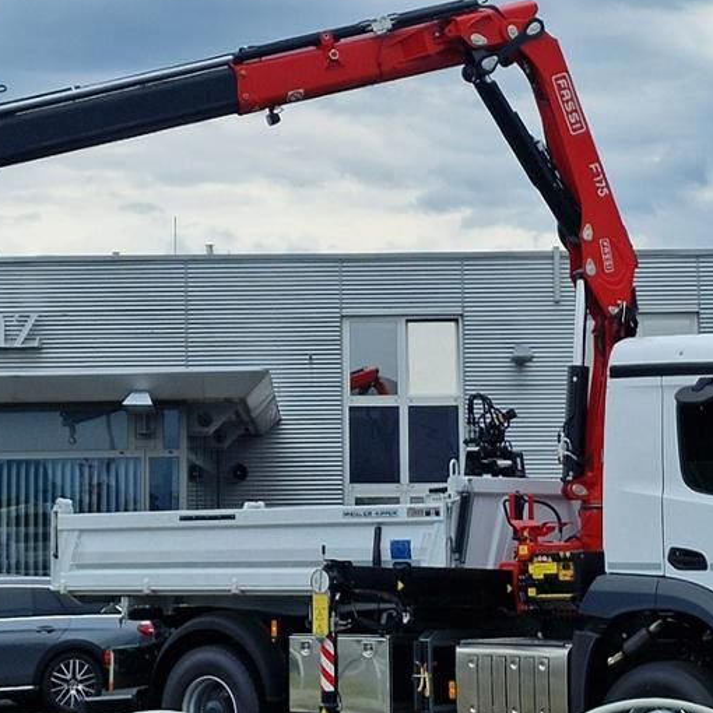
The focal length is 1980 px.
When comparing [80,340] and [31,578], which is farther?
[80,340]

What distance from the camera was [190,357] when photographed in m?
30.1

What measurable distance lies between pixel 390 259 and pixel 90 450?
6.09 metres

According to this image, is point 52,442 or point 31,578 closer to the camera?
point 31,578

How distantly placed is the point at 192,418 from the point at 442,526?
13.3m

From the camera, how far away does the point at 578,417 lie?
47.9ft

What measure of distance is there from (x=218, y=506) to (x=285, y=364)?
101 inches

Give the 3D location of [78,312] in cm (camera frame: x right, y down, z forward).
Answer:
(-423, -67, 3007)

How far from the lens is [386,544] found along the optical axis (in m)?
14.2

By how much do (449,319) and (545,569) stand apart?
16674 millimetres

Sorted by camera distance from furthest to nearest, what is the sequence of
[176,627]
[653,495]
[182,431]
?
[182,431] → [176,627] → [653,495]

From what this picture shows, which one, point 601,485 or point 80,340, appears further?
point 80,340

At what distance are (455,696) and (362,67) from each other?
17.3 feet

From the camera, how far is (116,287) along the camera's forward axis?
3008cm

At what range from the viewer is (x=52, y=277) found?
98.6 feet

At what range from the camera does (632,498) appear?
12.9 metres

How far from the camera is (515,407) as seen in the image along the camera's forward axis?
3019 centimetres

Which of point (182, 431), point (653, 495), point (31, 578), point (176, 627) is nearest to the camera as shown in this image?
point (653, 495)

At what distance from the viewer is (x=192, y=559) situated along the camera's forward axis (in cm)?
1488

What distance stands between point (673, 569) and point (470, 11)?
5193mm

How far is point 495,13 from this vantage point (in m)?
15.6

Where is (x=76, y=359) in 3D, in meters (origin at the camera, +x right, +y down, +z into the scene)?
(-4.26, 0.05, 29.97)

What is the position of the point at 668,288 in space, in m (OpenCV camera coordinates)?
(4.79, -1.04, 30.53)
